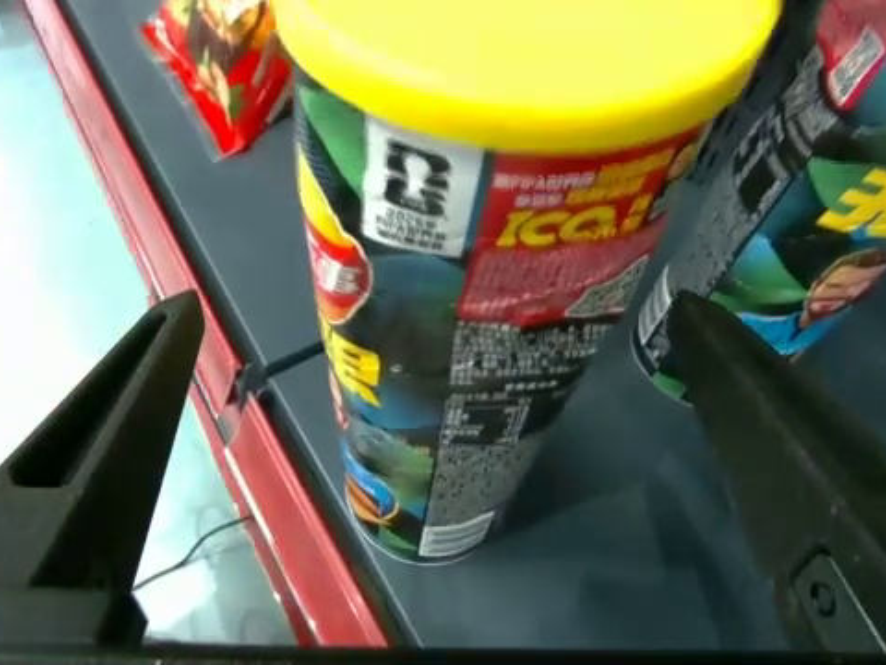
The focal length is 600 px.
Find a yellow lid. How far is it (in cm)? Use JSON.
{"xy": [565, 76], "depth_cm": 6.7}
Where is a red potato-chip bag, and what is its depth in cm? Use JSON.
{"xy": [213, 43], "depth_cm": 36.8}
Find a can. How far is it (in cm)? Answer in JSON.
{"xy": [501, 120], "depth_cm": 6.7}
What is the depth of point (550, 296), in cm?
10.3
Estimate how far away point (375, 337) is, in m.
0.117
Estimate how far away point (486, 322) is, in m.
0.109
